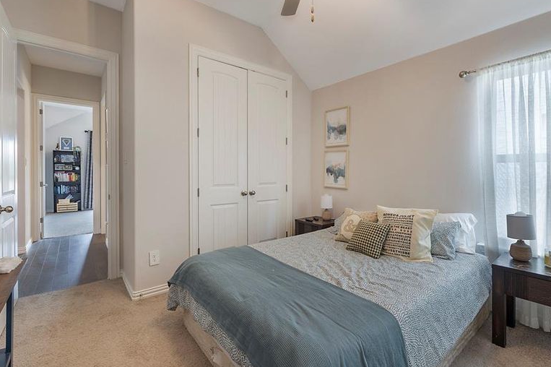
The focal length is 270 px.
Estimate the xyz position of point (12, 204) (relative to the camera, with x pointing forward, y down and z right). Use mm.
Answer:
(2427, 168, -2233)

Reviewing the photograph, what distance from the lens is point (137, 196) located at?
8.50 feet

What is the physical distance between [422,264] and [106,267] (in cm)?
353

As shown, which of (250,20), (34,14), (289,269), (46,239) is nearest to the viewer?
(289,269)

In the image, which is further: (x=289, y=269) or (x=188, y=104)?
(x=188, y=104)

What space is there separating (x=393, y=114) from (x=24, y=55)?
191 inches

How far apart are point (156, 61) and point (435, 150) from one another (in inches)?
114

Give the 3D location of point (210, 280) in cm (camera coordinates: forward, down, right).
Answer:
(173, 60, -40)

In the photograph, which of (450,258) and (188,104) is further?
(188,104)

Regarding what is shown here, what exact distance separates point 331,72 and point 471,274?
2719mm

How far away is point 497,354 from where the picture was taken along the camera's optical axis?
6.02 feet

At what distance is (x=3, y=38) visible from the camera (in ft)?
6.91

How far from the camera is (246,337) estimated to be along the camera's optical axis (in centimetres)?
130

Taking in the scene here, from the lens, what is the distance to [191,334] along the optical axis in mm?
2074

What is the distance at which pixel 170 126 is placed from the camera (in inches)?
108

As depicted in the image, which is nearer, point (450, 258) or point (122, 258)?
point (450, 258)

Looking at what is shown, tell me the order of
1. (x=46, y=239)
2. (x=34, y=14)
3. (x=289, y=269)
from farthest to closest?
(x=46, y=239) > (x=34, y=14) > (x=289, y=269)

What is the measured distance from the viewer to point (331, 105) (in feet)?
12.0

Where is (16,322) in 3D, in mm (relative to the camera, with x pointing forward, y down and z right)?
(2267, 1082, -2016)

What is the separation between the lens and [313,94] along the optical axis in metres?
3.96

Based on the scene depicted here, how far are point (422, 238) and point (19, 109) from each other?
5218 millimetres

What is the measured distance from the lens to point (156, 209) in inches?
106

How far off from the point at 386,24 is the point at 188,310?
3061mm
